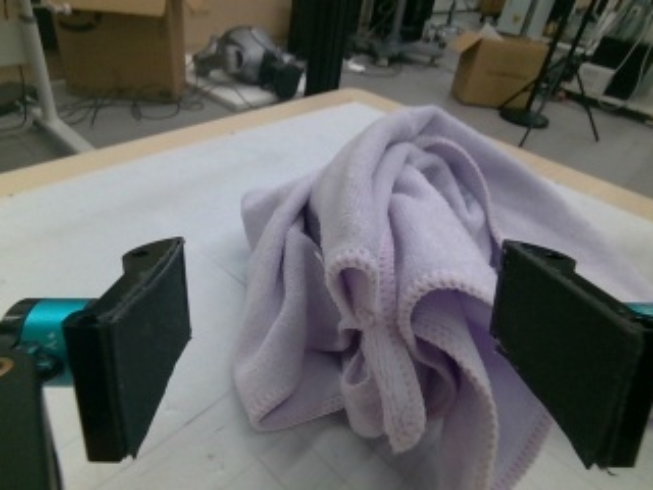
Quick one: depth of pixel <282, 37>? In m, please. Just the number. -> 2.94
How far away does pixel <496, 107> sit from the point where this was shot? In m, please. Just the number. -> 2.65
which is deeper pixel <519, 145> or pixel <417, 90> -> pixel <417, 90>
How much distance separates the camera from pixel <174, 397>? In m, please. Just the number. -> 0.20
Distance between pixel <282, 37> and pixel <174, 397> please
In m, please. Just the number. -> 3.12
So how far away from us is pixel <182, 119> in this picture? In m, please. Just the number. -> 1.96
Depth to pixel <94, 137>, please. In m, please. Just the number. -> 1.70
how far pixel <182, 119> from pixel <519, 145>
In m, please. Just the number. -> 1.63
